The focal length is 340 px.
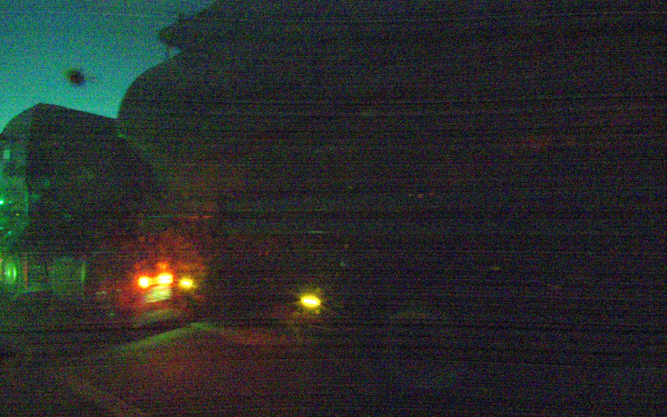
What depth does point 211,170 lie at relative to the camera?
3719mm

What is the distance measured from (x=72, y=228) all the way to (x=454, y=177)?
662 cm

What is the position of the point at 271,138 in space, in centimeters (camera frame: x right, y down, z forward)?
(-56, -66, 307)

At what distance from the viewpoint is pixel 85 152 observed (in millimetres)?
6258

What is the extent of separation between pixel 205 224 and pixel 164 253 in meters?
0.63

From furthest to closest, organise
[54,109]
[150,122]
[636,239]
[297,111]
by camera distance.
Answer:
[54,109] → [150,122] → [297,111] → [636,239]

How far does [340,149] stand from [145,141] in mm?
6134

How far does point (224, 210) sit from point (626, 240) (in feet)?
12.3

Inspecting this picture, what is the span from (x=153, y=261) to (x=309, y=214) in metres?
2.25

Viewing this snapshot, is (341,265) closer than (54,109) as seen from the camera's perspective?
Yes

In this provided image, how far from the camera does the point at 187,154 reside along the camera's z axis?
383 centimetres

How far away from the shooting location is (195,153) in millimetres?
3721

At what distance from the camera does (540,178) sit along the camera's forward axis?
2.16 metres

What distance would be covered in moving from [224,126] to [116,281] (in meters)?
2.61

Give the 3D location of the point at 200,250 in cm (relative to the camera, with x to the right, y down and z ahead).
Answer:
(-213, 54, 544)

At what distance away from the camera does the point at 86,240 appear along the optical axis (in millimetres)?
6211

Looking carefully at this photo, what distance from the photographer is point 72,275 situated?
506 centimetres

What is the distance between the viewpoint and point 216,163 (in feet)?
11.8

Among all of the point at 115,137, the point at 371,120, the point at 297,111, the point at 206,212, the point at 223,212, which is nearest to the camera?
the point at 371,120

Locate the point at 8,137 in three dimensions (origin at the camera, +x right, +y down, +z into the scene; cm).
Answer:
(-632, -145, 663)

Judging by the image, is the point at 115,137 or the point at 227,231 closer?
the point at 227,231

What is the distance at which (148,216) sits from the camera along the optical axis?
6.29m

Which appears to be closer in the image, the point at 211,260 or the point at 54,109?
the point at 211,260
